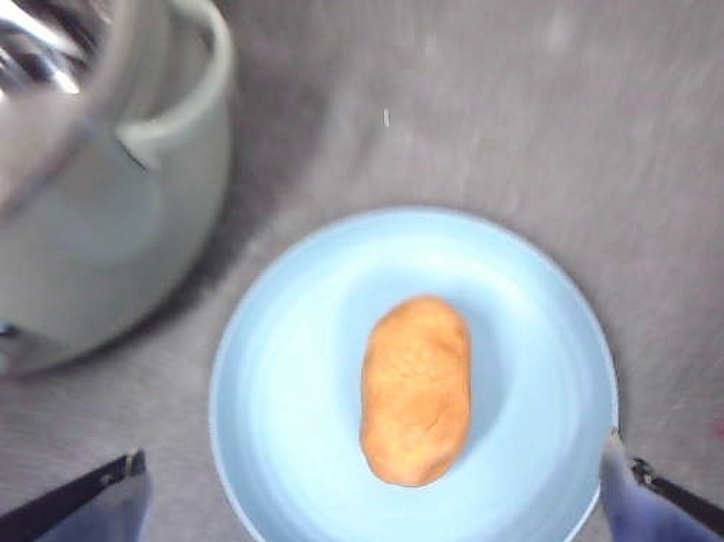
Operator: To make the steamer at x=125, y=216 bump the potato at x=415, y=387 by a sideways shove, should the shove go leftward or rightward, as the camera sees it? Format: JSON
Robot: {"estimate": "rightward"}
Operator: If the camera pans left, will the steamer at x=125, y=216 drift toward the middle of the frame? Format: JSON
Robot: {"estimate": "yes"}
